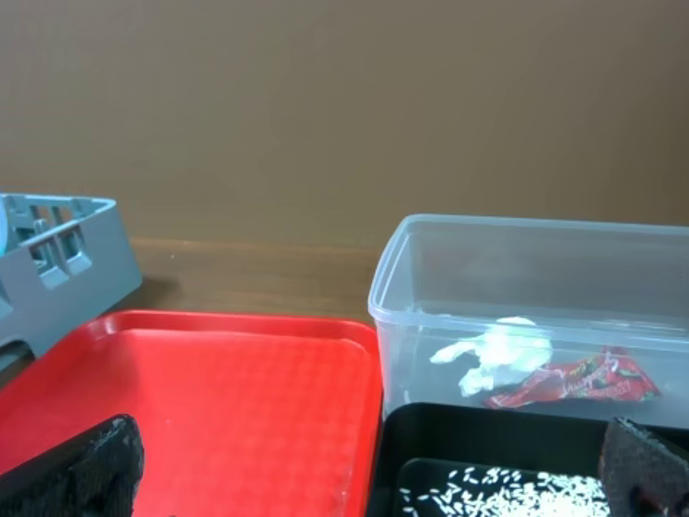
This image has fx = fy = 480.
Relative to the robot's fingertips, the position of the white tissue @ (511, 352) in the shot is higher.
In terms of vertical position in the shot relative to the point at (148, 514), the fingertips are further up.
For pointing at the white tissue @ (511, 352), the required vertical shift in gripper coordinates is down.
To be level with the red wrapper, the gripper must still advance 15.4 cm.
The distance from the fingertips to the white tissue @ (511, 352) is 20.7 cm.
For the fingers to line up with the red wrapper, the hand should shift 13.6 cm right.
